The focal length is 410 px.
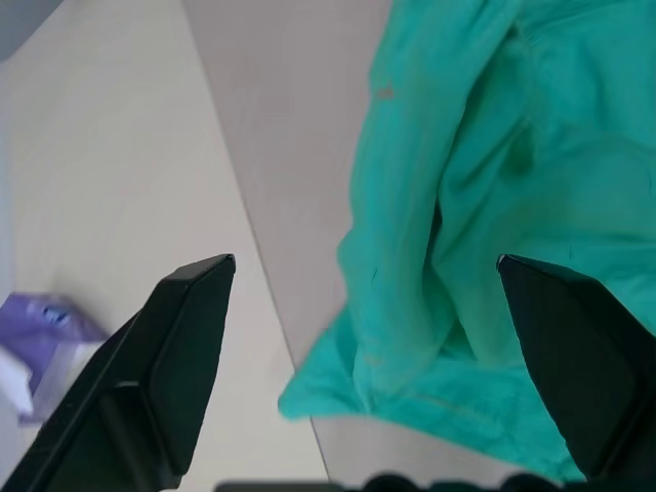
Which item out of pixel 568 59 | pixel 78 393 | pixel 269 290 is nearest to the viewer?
pixel 78 393

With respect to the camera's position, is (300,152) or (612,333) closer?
(612,333)

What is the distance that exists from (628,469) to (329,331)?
26.1 cm

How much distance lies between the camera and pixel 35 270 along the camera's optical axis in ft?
1.758

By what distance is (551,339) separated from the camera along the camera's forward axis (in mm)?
84

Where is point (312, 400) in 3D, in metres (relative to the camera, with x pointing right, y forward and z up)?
(-0.010, 0.310, -0.118)

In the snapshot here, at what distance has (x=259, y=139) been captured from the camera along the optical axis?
1.285ft

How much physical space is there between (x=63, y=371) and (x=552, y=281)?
0.468 metres

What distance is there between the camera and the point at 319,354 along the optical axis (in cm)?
31.4

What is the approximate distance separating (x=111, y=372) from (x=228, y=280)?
43 mm

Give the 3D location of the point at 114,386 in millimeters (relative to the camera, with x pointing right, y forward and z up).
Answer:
(-31, 60, -21)

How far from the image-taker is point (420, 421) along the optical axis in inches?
10.79

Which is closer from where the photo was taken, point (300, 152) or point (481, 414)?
point (481, 414)

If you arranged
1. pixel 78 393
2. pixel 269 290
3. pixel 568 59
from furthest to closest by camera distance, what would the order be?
pixel 269 290
pixel 568 59
pixel 78 393

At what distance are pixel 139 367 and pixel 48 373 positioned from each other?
43.3 cm

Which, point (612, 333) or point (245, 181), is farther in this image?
point (245, 181)

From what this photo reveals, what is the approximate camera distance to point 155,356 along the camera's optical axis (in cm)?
6.4

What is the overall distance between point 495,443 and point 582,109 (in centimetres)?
21.2

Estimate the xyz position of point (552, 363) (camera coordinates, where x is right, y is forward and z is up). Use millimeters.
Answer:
(47, 84, -25)

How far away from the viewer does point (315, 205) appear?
1.152 ft

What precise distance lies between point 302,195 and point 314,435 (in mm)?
197

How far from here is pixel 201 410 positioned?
0.080m

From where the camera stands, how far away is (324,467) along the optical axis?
1.007 feet
